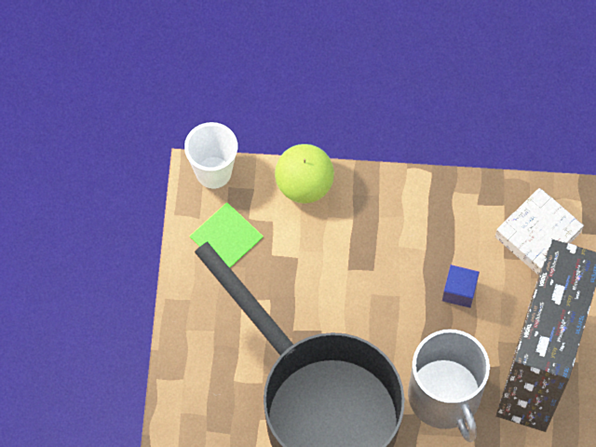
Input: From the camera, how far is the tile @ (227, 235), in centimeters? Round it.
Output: Approx. 240 centimetres.
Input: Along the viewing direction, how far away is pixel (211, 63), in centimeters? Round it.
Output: Approx. 347 centimetres.
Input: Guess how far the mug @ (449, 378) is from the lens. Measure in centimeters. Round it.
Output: Approx. 233 centimetres.
